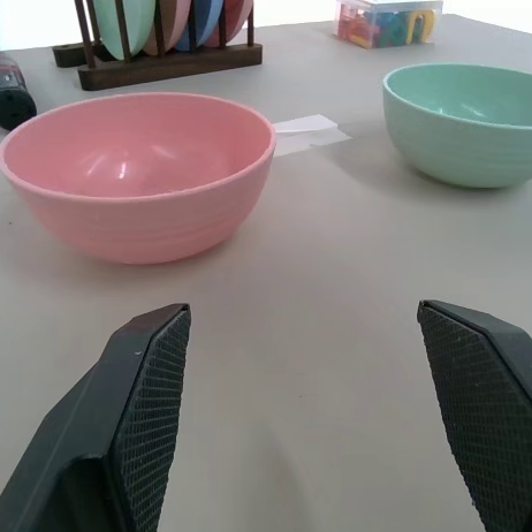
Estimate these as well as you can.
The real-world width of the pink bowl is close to 12 centimetres.
